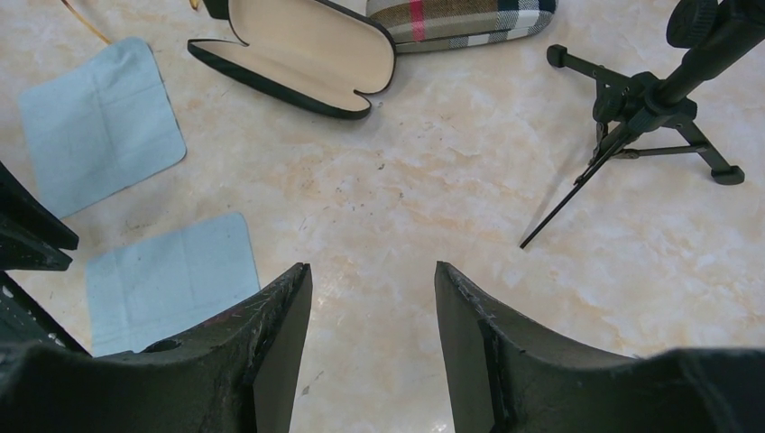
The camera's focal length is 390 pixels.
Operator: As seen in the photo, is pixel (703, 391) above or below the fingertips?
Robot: Below.
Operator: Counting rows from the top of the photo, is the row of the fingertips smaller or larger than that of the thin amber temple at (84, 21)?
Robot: Larger.
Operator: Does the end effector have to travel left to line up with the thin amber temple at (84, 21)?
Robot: Yes.
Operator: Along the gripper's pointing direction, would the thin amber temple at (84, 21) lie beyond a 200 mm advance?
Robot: Yes.
